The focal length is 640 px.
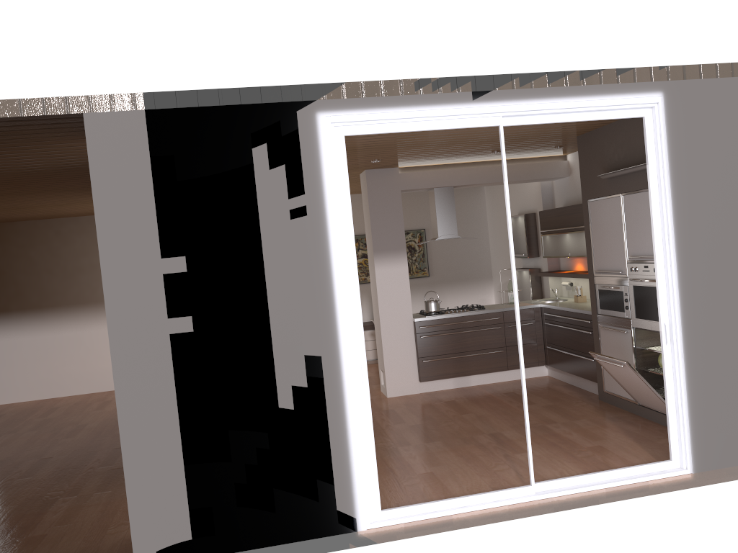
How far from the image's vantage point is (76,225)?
969 centimetres

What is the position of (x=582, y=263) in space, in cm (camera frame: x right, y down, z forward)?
(261, -16, 781)

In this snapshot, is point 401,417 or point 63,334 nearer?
point 401,417

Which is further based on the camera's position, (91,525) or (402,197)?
(402,197)

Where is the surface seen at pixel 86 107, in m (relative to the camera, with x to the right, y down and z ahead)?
(-1.63, -0.97, 3.68)

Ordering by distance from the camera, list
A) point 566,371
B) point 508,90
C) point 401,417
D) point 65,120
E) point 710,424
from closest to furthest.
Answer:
point 65,120, point 508,90, point 710,424, point 401,417, point 566,371

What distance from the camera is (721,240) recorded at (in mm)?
4420

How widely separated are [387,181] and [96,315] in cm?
522

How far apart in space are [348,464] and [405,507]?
0.48 meters

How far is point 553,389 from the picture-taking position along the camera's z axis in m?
7.17

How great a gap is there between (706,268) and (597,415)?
7.00ft

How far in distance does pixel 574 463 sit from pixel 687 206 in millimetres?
2051

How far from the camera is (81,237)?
9.71 metres

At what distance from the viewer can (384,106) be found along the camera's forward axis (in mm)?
3990

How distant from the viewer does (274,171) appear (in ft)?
12.7

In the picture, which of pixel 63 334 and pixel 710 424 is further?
pixel 63 334

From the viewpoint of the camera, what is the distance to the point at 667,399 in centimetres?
444

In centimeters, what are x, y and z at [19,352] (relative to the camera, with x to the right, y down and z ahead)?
(-524, 114, 959)

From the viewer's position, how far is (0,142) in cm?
424

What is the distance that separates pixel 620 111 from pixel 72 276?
827 centimetres

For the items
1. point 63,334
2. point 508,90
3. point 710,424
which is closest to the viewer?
point 508,90

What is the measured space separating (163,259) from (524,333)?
5.11 m

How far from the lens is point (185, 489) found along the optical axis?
3.83m
